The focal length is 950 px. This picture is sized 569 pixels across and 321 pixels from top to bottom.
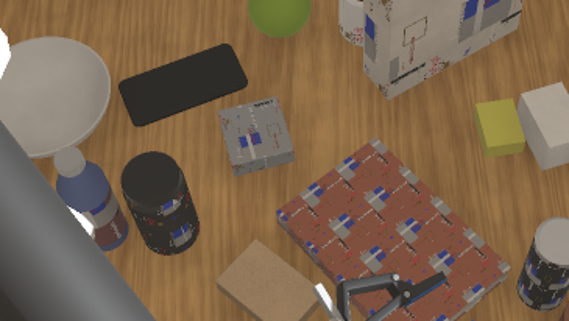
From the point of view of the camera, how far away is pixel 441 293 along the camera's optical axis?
3.385 ft

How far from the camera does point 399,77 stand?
1.166 metres

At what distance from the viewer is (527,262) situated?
98.6 cm

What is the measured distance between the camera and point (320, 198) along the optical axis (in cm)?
110.1

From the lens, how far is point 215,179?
45.51 inches

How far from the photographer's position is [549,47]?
1.221 metres

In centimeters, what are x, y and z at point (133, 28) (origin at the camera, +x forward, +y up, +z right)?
(128.3, 17.7, -20.3)

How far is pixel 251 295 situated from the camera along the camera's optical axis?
1.050 meters

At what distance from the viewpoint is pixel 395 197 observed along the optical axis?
3.594ft
